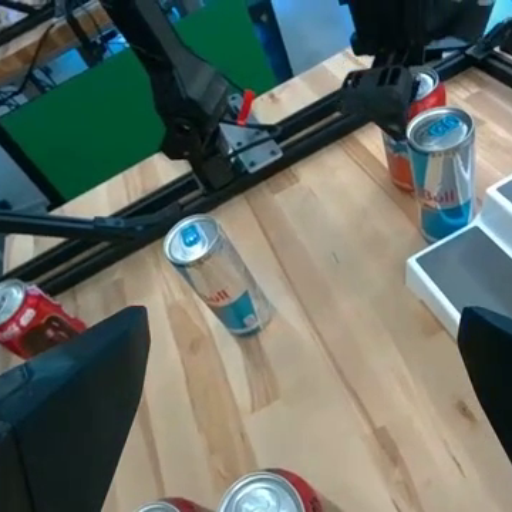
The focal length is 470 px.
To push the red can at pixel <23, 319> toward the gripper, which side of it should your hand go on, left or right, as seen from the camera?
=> Left.
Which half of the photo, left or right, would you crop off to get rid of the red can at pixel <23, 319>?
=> Left.
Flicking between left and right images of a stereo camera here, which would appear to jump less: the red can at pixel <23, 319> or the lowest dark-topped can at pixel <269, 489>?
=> The red can.
